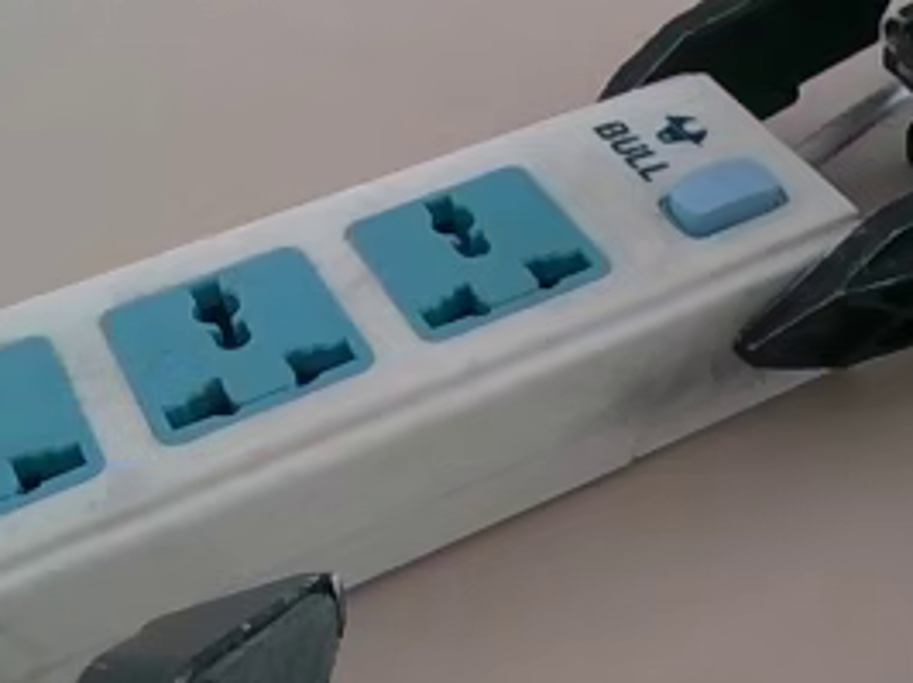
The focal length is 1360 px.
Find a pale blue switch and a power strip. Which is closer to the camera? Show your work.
Pale blue switch: at (729, 190), depth ~ 22.9 cm
Power strip: at (338, 386), depth ~ 20.5 cm
Depths: 20.5 < 22.9
Closer to the camera: power strip
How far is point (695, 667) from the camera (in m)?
0.224
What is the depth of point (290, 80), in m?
0.334
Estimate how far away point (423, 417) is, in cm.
20.8
